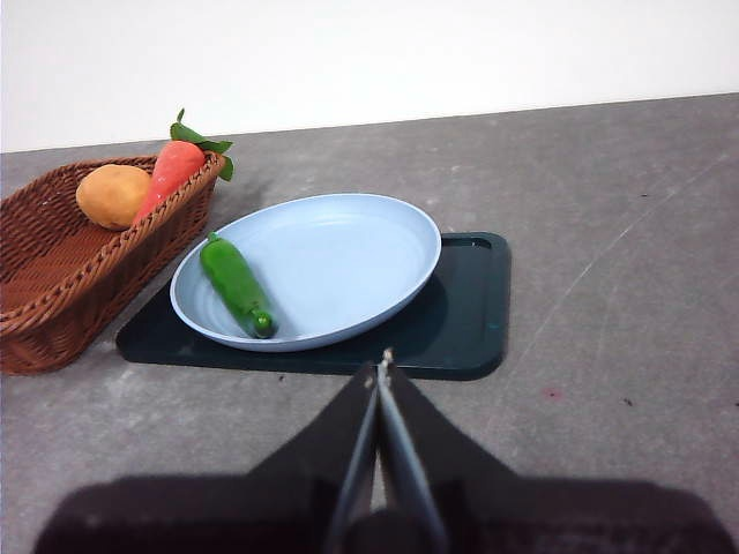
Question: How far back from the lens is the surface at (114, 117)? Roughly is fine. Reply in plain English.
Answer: The surface at (114, 117) has a depth from the camera of 82 centimeters.

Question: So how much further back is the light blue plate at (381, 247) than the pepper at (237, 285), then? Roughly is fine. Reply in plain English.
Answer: Along the optical axis, the light blue plate at (381, 247) is offset behind the pepper at (237, 285) by 7 centimeters.

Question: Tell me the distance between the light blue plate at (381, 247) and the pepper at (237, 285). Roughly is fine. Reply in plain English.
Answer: The direct distance between the light blue plate at (381, 247) and the pepper at (237, 285) works out to 12 centimeters.

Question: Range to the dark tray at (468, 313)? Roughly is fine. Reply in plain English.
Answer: The dark tray at (468, 313) lies at roughly 35 centimeters from the camera.

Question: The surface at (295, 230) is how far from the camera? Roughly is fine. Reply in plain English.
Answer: The depth of the surface at (295, 230) is 46 centimeters.

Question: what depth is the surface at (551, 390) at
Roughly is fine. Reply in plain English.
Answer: Relative to the camera, the surface at (551, 390) sits at a depth of 28 centimeters.

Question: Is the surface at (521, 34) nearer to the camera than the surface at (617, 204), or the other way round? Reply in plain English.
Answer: Between the surface at (617, 204) and the surface at (521, 34), the one more in the foreground is the surface at (617, 204).

